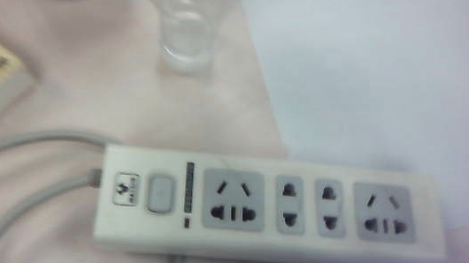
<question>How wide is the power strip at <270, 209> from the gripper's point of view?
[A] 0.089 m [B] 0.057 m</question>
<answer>B</answer>
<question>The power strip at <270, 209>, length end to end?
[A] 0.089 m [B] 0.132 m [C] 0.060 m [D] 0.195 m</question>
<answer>D</answer>
